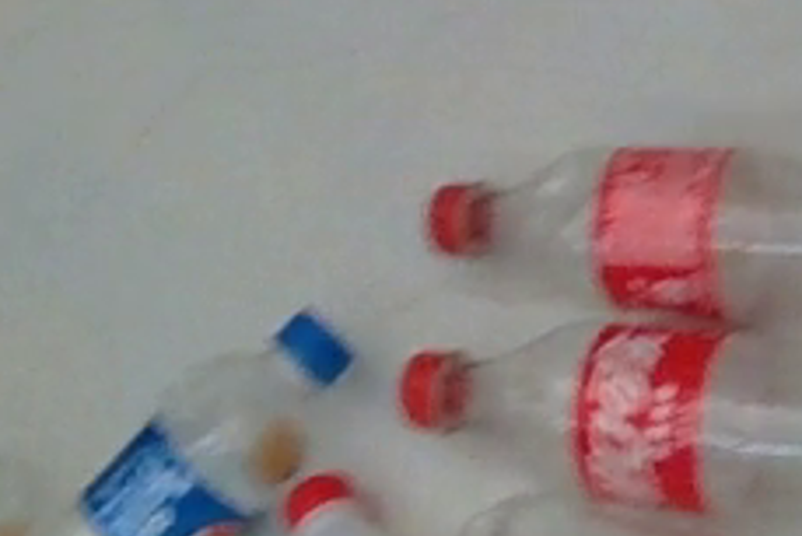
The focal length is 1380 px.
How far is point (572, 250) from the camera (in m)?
0.504
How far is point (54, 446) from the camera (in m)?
0.627
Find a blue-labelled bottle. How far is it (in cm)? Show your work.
Pixel: (176, 492)
Edge pixels: (141, 430), (242, 532)
Span in the image = sqrt((242 - 141)^2 + (532 - 430)^2) = 144 px
Physical span ≈ 5.5 cm
Distance = focal length * physical span / span in the image = 1380 * 5.5 / 144 = 52.7 cm
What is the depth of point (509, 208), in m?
0.537
